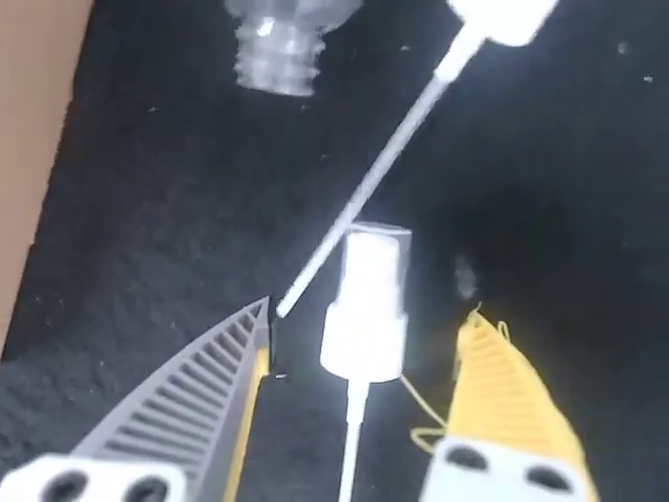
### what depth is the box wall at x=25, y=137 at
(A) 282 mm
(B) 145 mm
B

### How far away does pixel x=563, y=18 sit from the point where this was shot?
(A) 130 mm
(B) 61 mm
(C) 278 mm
A

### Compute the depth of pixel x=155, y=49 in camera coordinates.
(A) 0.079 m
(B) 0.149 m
B

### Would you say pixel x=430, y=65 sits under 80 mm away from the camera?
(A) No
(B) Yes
A

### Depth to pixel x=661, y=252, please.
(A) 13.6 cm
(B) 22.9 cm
A

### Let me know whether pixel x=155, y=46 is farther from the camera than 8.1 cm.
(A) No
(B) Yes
B

